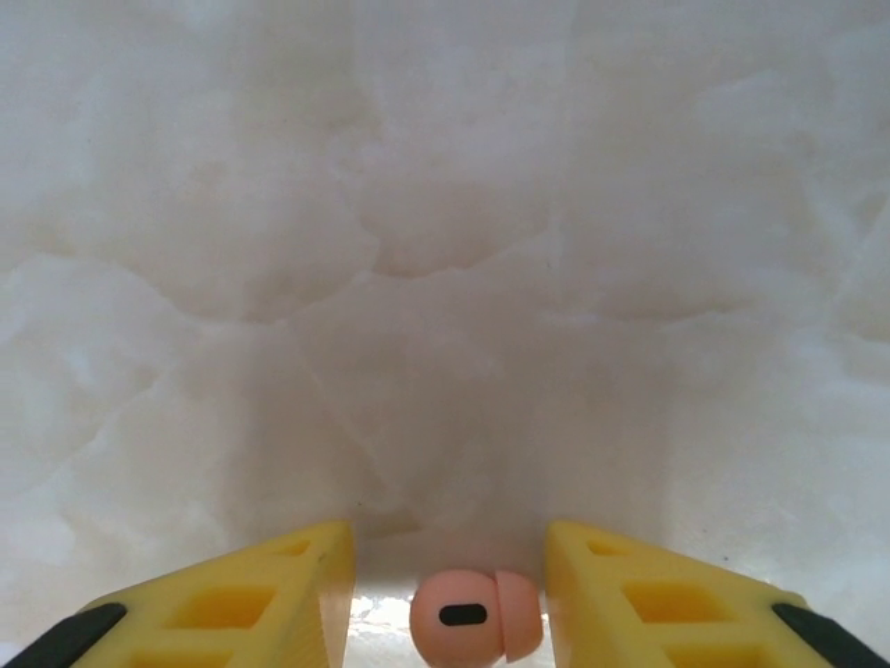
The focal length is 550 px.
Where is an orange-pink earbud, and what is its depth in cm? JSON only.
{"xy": [474, 618], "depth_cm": 8.5}
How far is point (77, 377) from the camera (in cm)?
9.5
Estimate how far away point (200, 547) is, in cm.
9.8
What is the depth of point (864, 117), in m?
0.081
